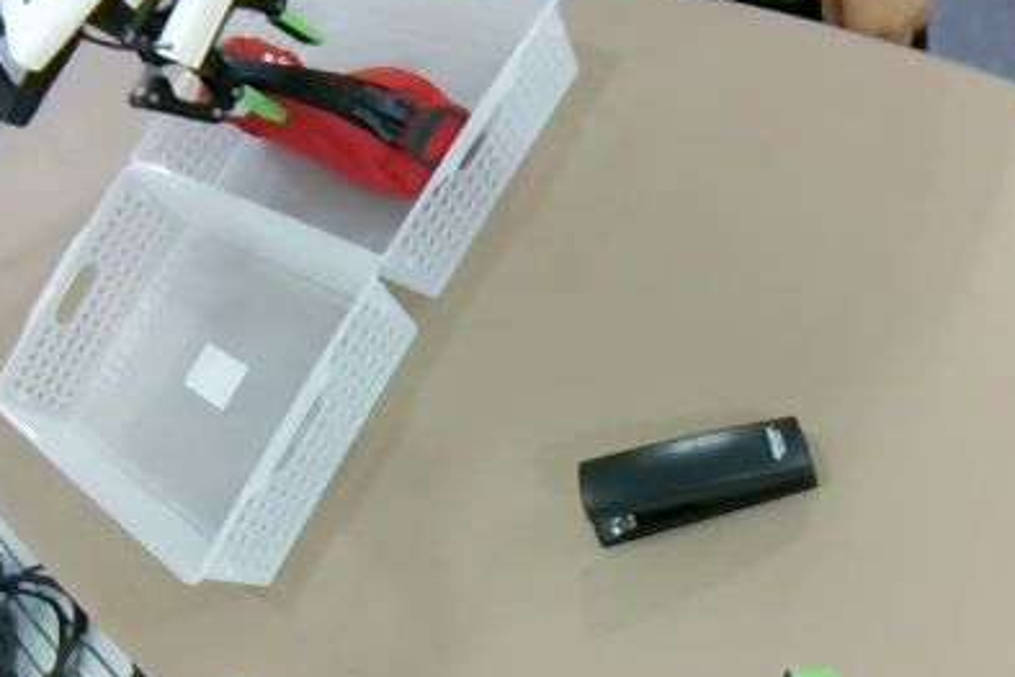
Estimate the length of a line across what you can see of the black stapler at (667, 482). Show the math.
Physical span ≈ 11.2 cm
Edge pixels: (586, 506), (804, 444)
Span in the image = √((804 - 586)² + (506 - 444)²) = 227 px
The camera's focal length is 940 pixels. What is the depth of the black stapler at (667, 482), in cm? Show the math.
Distance from the camera = focal length · physical span / span in the image = 940 · 11.2 / 227 = 46.4 cm
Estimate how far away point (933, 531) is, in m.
0.434
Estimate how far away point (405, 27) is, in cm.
67.5
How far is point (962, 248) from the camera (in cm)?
47.1
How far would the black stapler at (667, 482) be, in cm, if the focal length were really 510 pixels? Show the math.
Distance from the camera = focal length · physical span / span in the image = 510 · 11.2 / 227 = 25.2 cm
